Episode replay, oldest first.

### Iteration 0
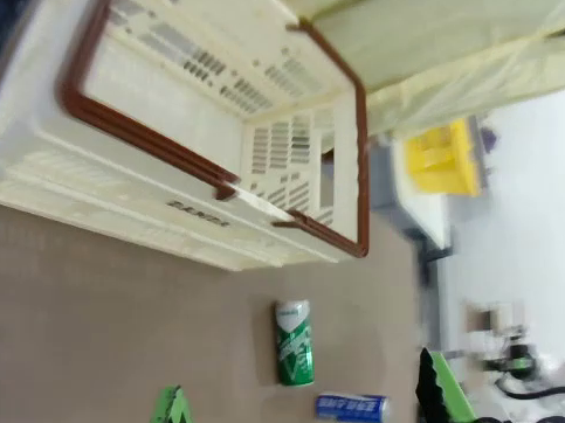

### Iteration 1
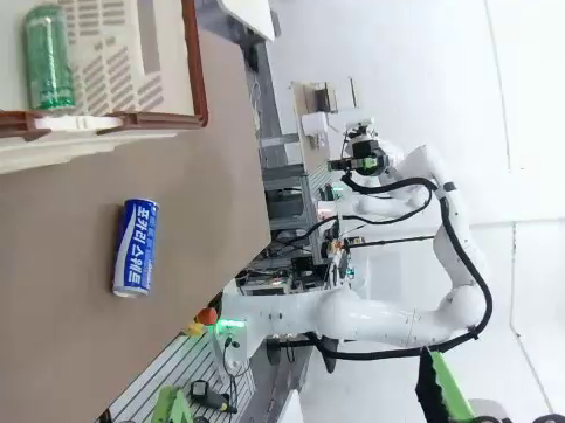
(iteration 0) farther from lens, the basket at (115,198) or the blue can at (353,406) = blue can
